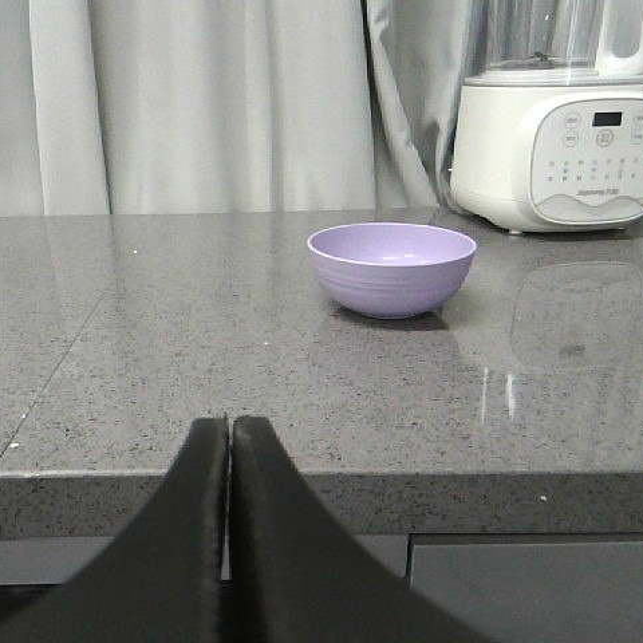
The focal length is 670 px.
**Question:** Align with the lavender bowl seen at (386,271): left or right?
**Answer:** right

**Question:** how far till the fingertips are even with the lavender bowl seen at (386,271)
Give it in centimeters. Digits only.
**Answer:** 36.6

